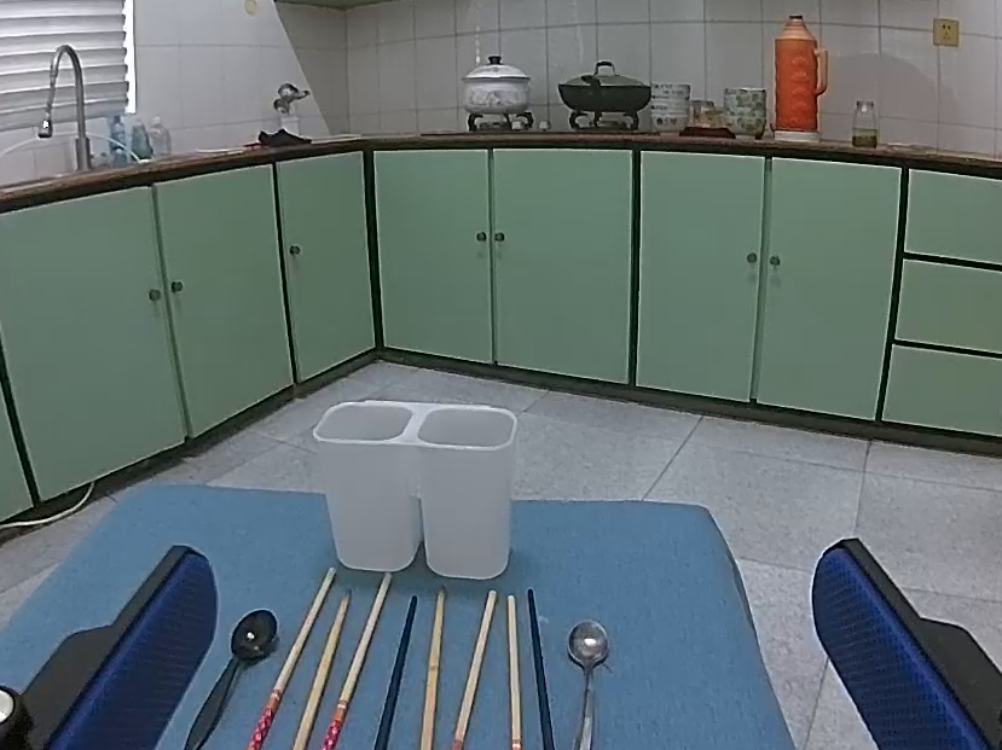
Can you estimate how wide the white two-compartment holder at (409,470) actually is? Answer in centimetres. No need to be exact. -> Approximately 14 centimetres.
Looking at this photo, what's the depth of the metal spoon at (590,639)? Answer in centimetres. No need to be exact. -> Approximately 48 centimetres.
